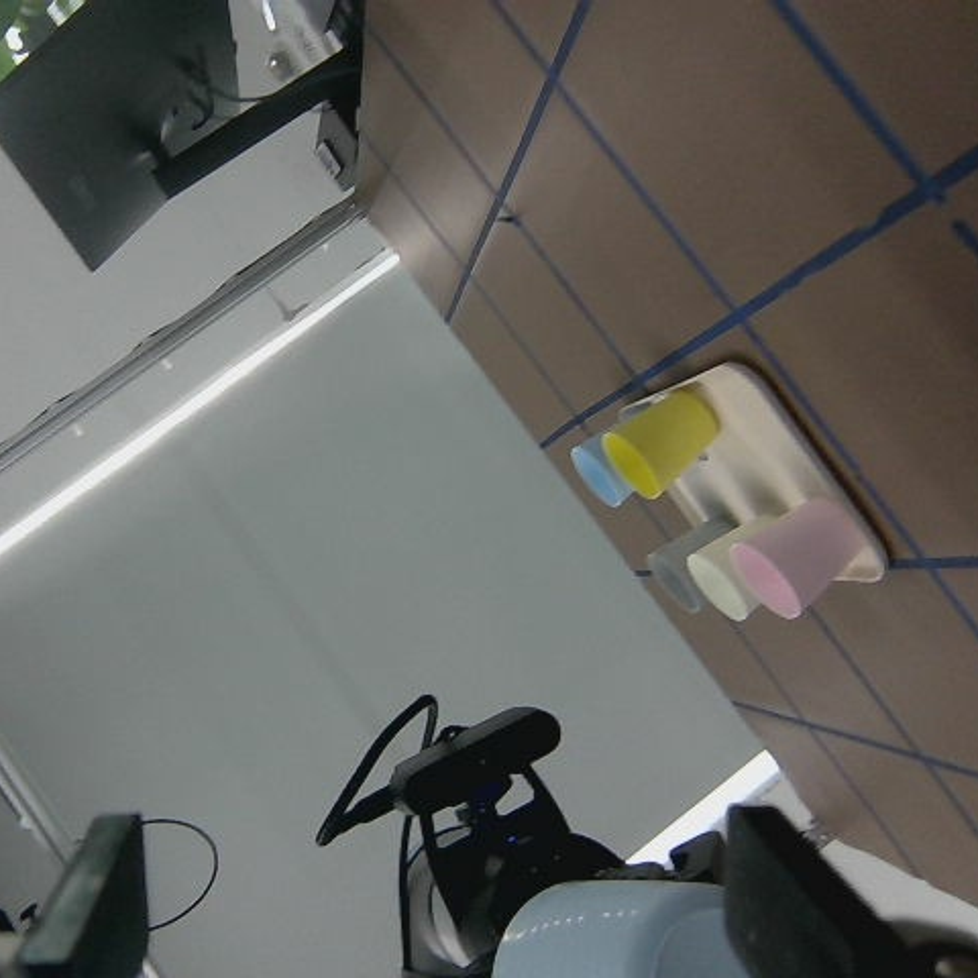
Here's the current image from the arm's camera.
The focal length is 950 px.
The cup seen at 791,561 — how wide is it in reality (centimetres)?
Answer: In reality, the cup seen at 791,561 is 6.3 centimetres wide.
Estimate the camera's range to the cup seen at 791,561. Answer in centimetres.
Answer: The cup seen at 791,561 lies at roughly 75.9 centimetres from the camera.
